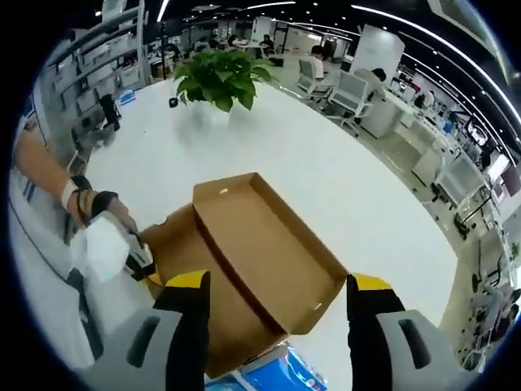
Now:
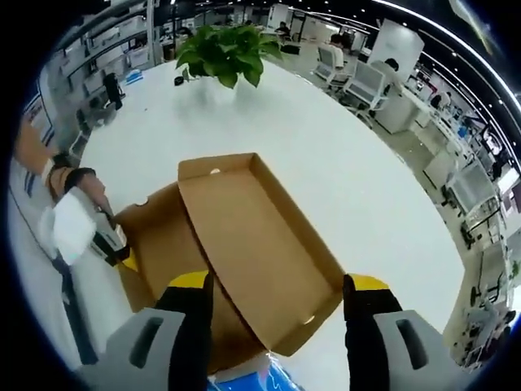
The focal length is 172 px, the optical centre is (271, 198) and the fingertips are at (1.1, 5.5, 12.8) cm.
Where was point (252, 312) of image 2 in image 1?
[272, 302]
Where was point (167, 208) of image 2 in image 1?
[185, 226]
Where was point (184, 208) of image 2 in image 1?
[201, 225]
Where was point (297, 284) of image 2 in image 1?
[304, 278]
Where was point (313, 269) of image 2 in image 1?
[316, 265]
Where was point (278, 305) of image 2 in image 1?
[291, 296]
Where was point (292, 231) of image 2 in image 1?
[294, 236]
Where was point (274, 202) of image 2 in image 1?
[276, 213]
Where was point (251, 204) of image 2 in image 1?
[257, 216]
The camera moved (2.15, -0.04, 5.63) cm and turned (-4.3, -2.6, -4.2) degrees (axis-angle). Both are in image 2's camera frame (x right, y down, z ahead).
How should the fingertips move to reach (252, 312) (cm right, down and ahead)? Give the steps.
In image 1: (272, 302)
Lens distortion: too large to triangulate
Depth by eye ~ 18.1 cm
Right of the camera ~ -2.4 cm
Down from the camera ~ 14.3 cm
Offset = (right, down, depth) - fingertips = (-2.4, 14.3, 18.1) - (1.1, 5.5, 12.8) = (-3.5, 8.8, 5.3) cm
Between the fingers? no
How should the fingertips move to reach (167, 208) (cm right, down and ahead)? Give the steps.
In image 1: (185, 226)
Lens distortion: too large to triangulate
Depth by eye ~ 27.4 cm
Right of the camera ~ -19.2 cm
Down from the camera ~ 1.9 cm
Offset = (right, down, depth) - fingertips = (-19.2, 1.9, 27.4) - (1.1, 5.5, 12.8) = (-20.3, -3.6, 14.6) cm
Between the fingers? no
